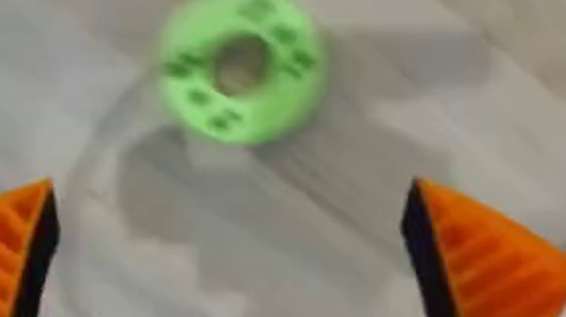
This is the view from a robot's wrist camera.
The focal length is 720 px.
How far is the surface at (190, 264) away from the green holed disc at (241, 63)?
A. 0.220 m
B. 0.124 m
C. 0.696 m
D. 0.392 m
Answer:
B
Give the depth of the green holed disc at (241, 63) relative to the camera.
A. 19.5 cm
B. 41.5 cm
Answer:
B
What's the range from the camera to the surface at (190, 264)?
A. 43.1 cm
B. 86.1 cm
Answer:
A
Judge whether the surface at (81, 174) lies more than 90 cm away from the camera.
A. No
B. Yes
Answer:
A
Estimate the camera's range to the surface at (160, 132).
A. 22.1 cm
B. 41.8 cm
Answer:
B
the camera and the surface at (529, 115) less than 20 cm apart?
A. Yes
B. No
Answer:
B
